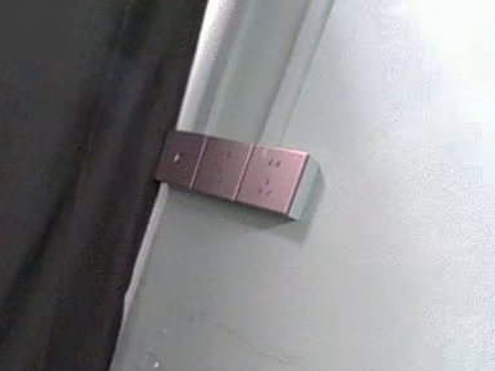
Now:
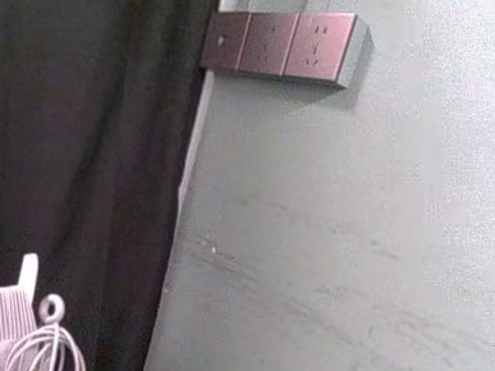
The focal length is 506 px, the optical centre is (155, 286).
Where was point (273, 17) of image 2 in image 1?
[228, 143]
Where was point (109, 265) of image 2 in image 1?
[45, 369]
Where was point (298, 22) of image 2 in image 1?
[253, 152]
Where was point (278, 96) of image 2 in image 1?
[230, 217]
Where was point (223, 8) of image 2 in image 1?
[180, 127]
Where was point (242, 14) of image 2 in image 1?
[198, 136]
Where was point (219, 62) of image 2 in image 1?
[174, 177]
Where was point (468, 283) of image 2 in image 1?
out of view
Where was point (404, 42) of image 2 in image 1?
[354, 185]
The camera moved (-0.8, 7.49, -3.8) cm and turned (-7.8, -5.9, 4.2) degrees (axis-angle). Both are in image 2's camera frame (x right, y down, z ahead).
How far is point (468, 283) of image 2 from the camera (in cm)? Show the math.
In image 1: out of view, so can't triangulate
Depth ≈ 61.1 cm
